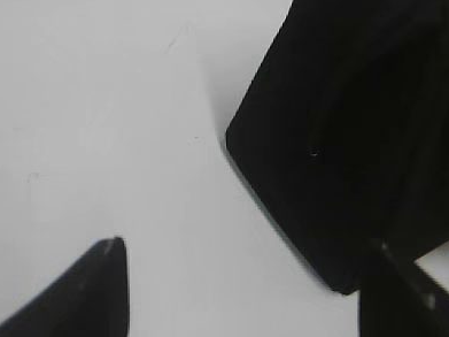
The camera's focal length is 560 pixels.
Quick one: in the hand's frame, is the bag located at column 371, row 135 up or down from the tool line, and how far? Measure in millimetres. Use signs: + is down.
38
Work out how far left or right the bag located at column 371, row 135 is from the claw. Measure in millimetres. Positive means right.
71
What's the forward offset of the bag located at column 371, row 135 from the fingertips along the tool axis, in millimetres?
188
